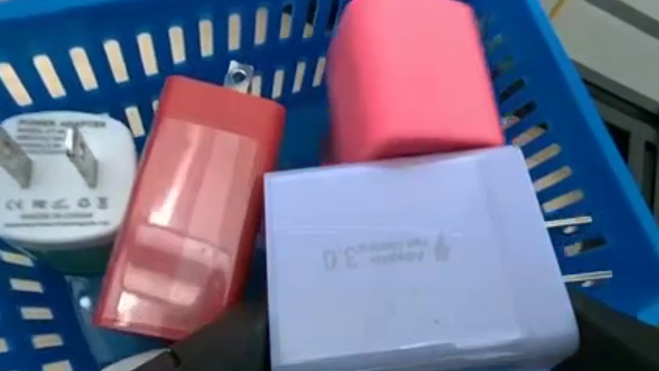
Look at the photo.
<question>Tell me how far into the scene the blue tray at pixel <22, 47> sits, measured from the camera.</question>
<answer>3.9 in.</answer>
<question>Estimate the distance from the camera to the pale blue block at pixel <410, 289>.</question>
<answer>3.3 in.</answer>
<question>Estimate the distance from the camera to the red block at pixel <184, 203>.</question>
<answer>3.9 in.</answer>
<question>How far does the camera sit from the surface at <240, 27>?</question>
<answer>4.7 in.</answer>
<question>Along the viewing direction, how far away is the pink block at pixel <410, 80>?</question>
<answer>4.0 in.</answer>
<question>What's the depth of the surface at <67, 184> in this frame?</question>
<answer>4.1 in.</answer>
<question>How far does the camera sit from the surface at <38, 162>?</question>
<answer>4.1 in.</answer>
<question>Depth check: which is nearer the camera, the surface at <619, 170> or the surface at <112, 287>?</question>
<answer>The surface at <112, 287>.</answer>
